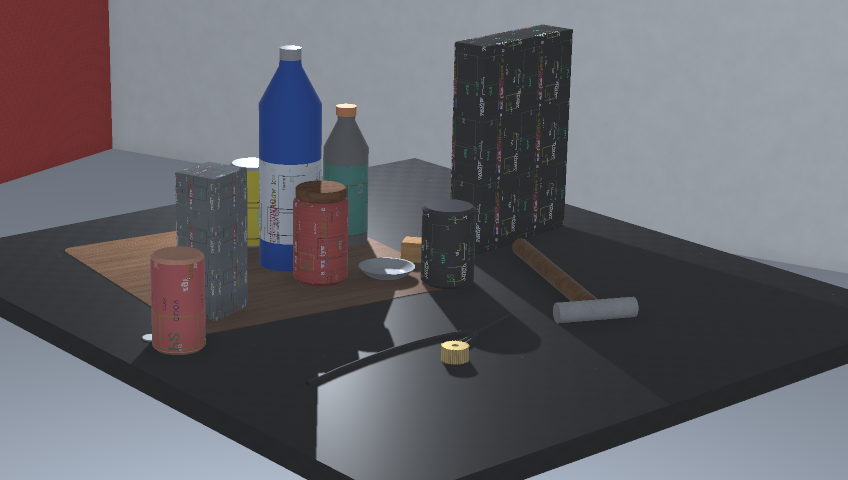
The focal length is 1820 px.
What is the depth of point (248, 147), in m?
6.71
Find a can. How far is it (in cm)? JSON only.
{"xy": [448, 243], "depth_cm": 248.4}
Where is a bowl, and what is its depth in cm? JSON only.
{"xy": [386, 268], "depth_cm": 257.7}
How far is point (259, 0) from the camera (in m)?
6.53
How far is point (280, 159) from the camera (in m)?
2.52
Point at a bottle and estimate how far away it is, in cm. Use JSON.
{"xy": [286, 155], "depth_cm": 251.8}
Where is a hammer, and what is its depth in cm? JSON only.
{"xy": [573, 291], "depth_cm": 244.6}
